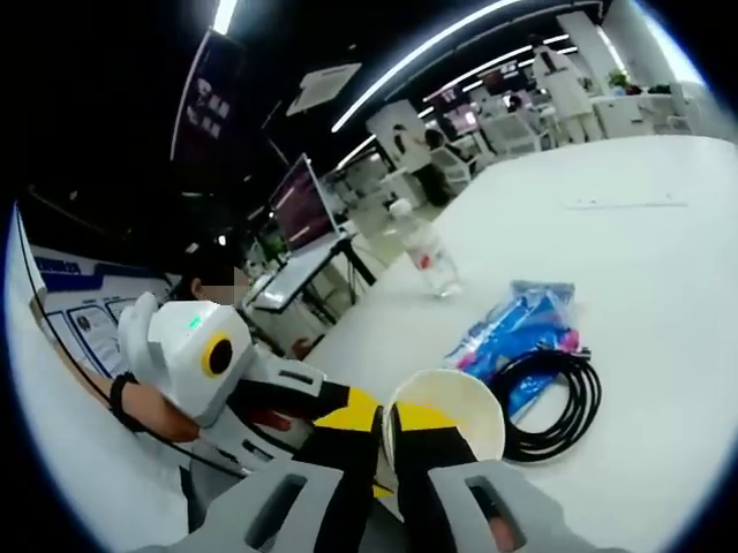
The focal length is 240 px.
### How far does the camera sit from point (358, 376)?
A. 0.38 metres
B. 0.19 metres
A

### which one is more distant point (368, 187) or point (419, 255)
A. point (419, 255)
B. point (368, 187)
B

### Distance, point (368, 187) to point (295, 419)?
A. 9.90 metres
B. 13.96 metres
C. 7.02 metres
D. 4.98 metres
D

